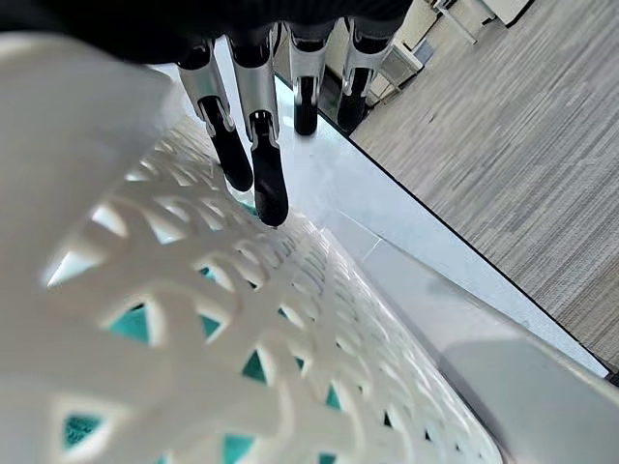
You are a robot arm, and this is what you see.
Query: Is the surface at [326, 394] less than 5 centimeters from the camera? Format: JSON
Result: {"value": false}
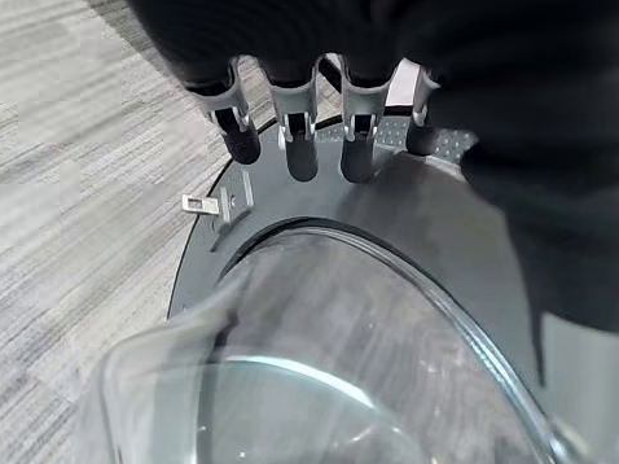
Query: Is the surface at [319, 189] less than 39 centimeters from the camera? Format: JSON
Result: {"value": true}
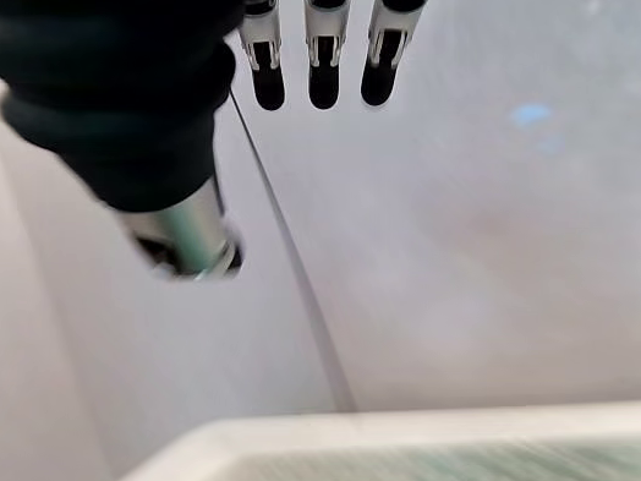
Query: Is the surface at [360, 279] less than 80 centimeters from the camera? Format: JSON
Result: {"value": true}
